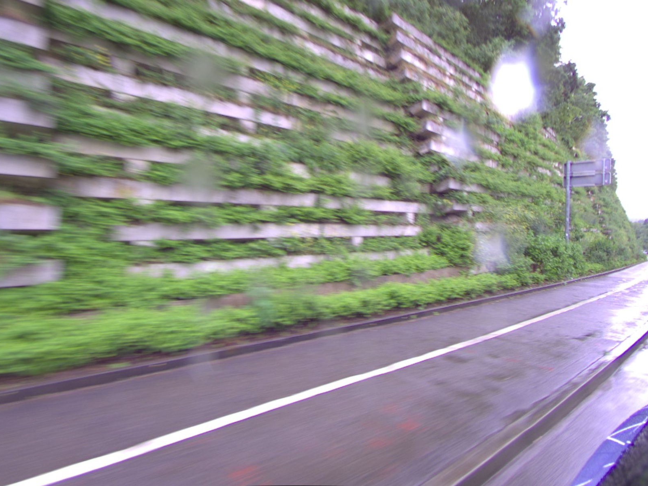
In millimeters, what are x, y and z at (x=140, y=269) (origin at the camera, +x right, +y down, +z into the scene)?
(-2570, 365, 5462)

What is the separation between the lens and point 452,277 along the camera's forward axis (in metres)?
9.58

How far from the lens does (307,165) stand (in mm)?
8300

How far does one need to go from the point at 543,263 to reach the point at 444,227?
4423mm

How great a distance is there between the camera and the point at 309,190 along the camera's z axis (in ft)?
27.3

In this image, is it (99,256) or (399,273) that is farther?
(399,273)

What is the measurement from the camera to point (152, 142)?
5843 mm

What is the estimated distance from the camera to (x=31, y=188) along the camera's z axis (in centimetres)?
496

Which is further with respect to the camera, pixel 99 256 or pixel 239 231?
pixel 239 231

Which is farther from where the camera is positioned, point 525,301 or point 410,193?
point 410,193

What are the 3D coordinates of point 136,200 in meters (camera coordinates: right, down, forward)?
(-2.67, -0.58, 5.54)

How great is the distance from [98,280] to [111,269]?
0.21 metres

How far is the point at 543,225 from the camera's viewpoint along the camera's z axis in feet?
51.5

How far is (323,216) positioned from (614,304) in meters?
6.67

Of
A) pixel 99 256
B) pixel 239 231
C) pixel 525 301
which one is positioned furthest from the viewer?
pixel 525 301

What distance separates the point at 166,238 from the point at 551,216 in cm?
1725

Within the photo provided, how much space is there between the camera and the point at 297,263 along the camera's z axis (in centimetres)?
728

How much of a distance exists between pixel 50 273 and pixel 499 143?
16.2 m

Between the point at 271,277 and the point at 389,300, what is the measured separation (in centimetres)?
215

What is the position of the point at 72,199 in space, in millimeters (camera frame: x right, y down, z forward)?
(-3284, -552, 5032)

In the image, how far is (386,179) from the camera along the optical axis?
1032 cm

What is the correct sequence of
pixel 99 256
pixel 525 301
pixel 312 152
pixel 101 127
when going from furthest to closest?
1. pixel 525 301
2. pixel 312 152
3. pixel 101 127
4. pixel 99 256

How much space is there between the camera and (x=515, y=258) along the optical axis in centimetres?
1164
